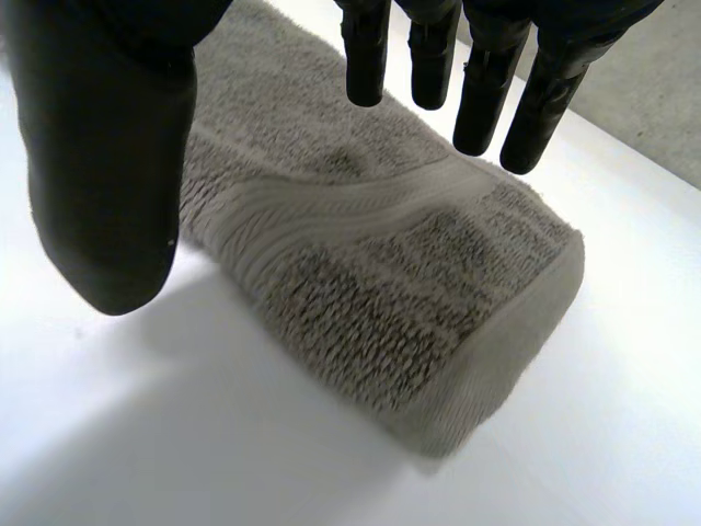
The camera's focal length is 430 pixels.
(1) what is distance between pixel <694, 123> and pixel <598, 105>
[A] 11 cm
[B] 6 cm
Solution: A
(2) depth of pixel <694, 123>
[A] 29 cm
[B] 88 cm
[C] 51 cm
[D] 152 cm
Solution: C
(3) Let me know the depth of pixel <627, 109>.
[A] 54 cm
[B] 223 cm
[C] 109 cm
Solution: A
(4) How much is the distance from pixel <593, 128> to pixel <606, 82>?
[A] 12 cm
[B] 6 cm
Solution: B
